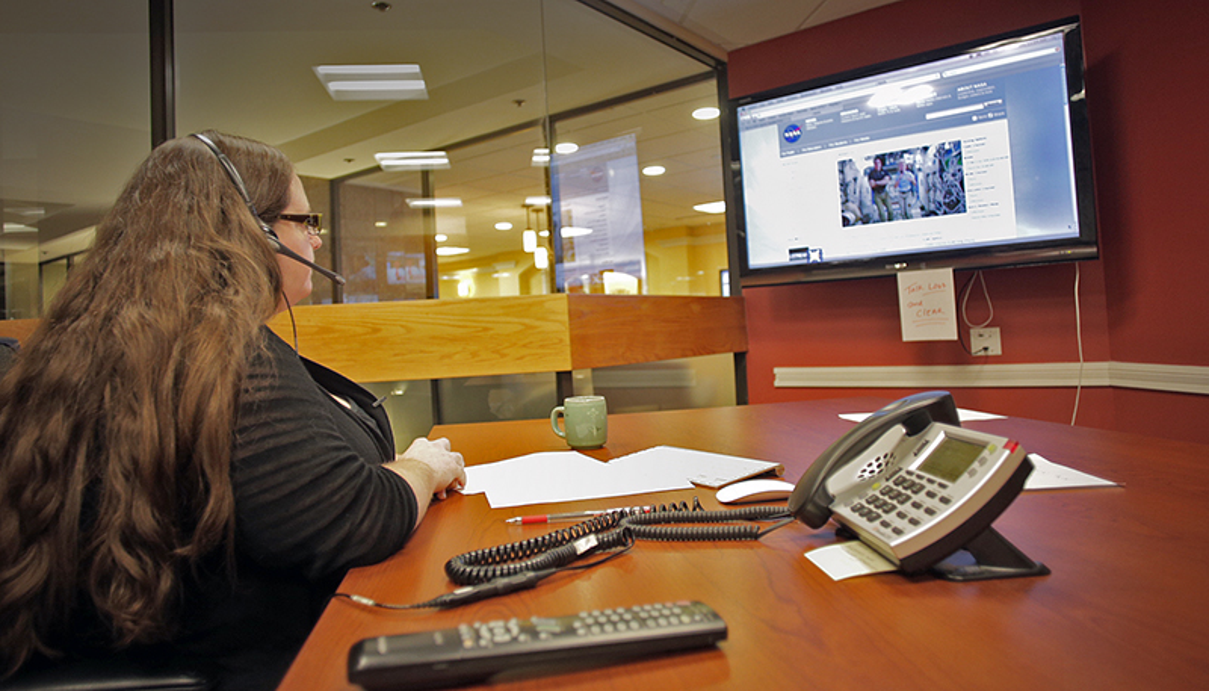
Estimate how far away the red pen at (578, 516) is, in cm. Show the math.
Edge pixels: (506, 522), (652, 509)
Physical span across the line of sight ≈ 17.5 cm
Span in pixels = √((652 − 506)² + (522 − 509)²) = 147 px
Focal length ≈ 610 px
Depth = focal length × physical span / span in pixels = 610 × 17.5 / 147 = 72.6 cm
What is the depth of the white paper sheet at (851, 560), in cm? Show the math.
Edge pixels: (805, 554), (897, 568)
Physical span across the line of sight ≈ 8.6 cm
Span in pixels = √((897 − 805)² + (568 − 554)²) = 93 px
Depth = focal length × physical span / span in pixels = 610 × 8.6 / 93 = 56.4 cm
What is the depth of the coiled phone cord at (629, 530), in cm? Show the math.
Edge pixels: (446, 563), (787, 508)
Physical span across the line of sight ≈ 36.2 cm
Span in pixels = √((787 − 446)² + (563 − 508)²) = 345 px
Depth = focal length × physical span / span in pixels = 610 × 36.2 / 345 = 64.0 cm
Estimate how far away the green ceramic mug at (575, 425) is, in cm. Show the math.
Edge pixels: (550, 422), (607, 422)
Physical span across the line of sight ≈ 10.8 cm
Span in pixels = 607 − 550 = 57 px
Depth = focal length × physical span / span in pixels = 610 × 10.8 / 57 = 115.6 cm
